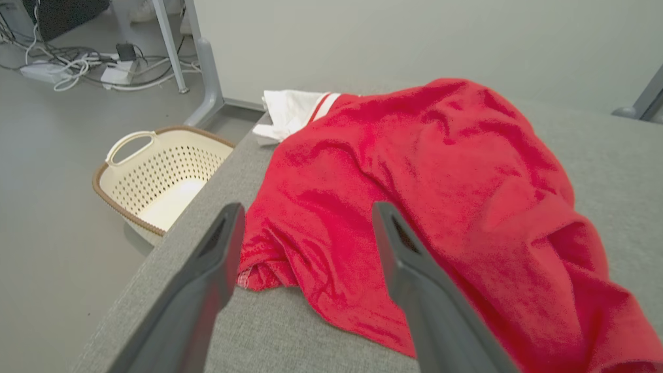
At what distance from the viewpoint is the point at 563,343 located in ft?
0.453

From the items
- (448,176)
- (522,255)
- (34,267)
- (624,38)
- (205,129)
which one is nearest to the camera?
(522,255)

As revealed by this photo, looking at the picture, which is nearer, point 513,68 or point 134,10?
point 513,68

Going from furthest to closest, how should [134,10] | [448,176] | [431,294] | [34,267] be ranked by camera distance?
[134,10]
[34,267]
[448,176]
[431,294]

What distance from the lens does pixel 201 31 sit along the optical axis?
0.790 metres

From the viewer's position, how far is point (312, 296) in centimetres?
18.1

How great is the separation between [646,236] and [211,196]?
1.080ft

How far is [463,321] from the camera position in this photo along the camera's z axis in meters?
0.064

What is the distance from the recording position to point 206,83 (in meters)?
0.876

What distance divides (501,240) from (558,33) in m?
0.616

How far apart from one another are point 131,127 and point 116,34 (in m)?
0.823

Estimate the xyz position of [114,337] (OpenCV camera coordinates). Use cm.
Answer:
(-13.5, 9.4, 18.9)

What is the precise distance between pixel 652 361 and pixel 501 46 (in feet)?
2.107

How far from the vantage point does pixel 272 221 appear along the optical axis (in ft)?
0.698

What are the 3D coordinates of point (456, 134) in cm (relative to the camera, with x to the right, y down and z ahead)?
(8.5, -3.5, 22.4)

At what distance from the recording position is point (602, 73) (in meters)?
0.601

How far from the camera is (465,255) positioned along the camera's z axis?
16.7cm

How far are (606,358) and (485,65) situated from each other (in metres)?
0.648

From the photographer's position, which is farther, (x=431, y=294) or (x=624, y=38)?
(x=624, y=38)

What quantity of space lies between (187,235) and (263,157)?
10.1cm

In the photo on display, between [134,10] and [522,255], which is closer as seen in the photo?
[522,255]

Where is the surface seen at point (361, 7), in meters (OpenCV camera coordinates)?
(0.060, -0.362, 0.650)

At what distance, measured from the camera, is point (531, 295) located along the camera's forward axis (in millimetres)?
146
